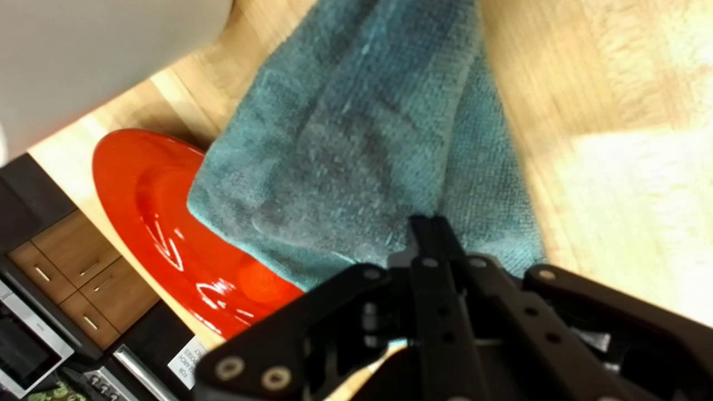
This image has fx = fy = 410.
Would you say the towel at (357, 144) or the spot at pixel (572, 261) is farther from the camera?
The spot at pixel (572, 261)
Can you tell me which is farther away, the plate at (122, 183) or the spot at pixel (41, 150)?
The spot at pixel (41, 150)
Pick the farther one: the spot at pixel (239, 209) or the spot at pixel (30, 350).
The spot at pixel (30, 350)
